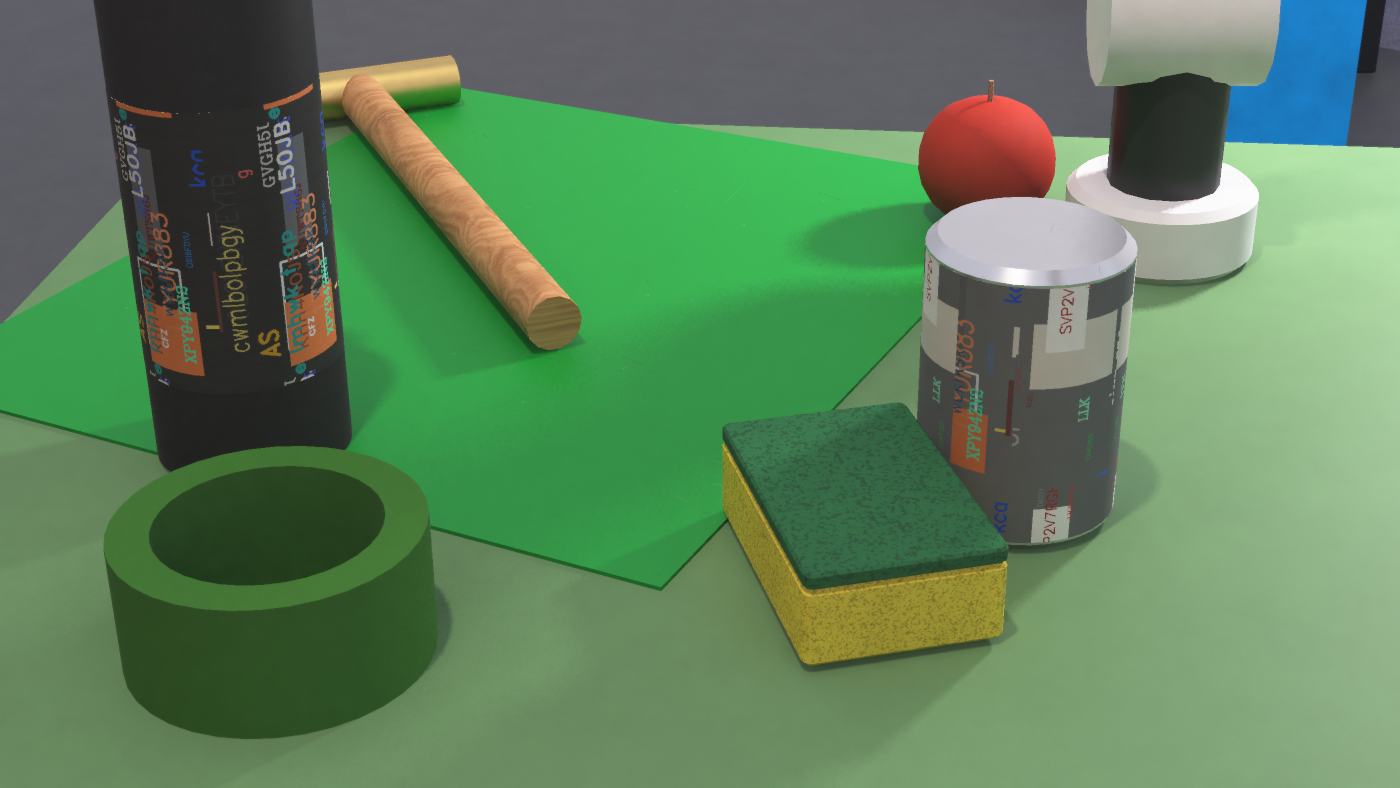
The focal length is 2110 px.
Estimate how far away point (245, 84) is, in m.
0.736
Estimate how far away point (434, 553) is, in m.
0.764
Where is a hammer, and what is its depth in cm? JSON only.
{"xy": [446, 187], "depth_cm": 101.0}
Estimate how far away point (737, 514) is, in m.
0.762
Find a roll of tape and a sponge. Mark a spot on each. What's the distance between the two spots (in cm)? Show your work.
Roll of tape: pixel (276, 631), depth ≈ 64.9 cm
Sponge: pixel (862, 533), depth ≈ 70.2 cm
Gap in the image plane ≈ 18.6 cm
Depth gap = 70.2 − 64.9 = 5.3 cm
Total distance = √(gap in the image plane² + depth gap²) = √(18.6² + 5.3²) = 19.3 cm
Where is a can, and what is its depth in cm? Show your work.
Position in the image: (1028, 360)
Opposite edges: (919, 363), (1124, 382)
Span in the image = √((1124 − 919)² + (382 − 363)²) = 206 px
Real span ≈ 7.2 cm
Depth = focal length × real span / span in the image = 2110 × 7.2 / 206 = 73.7 cm
